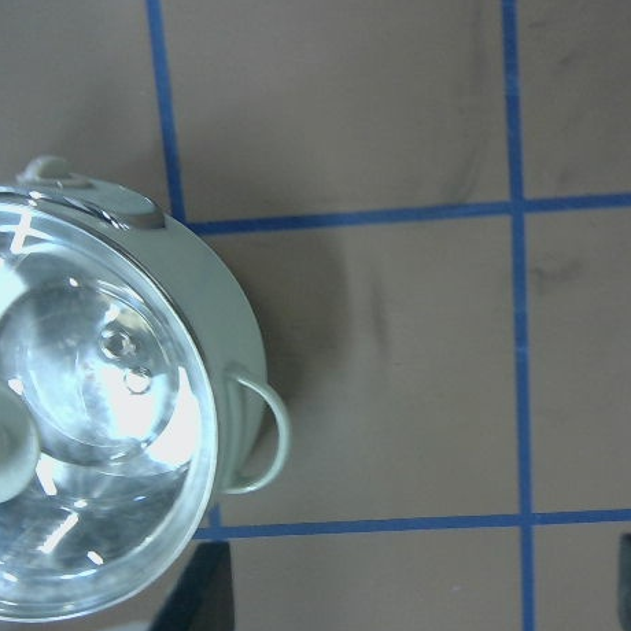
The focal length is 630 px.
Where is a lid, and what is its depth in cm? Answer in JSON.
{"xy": [76, 431], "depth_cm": 41.3}
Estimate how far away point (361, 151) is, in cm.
45.1
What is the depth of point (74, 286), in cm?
39.0
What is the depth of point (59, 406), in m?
0.41
